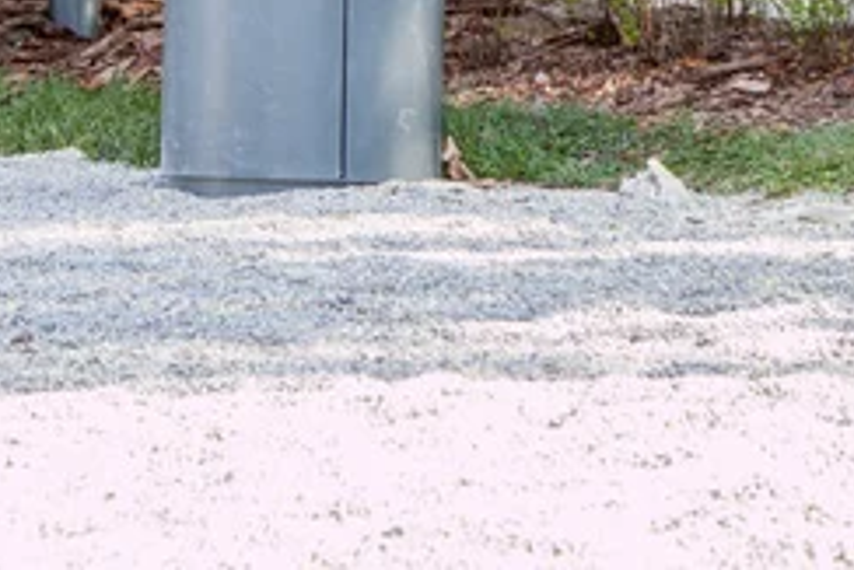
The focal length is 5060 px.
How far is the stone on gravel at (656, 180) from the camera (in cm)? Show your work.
Opposite edges: (619, 183), (694, 196)
True size ≈ 17.3 cm
Size in the image = √((694 − 619)² + (196 − 183)²) = 76 px
Distance from the camera = focal length × true size ÷ size in the image = 5060 × 17.3 ÷ 76 = 1151.8 cm
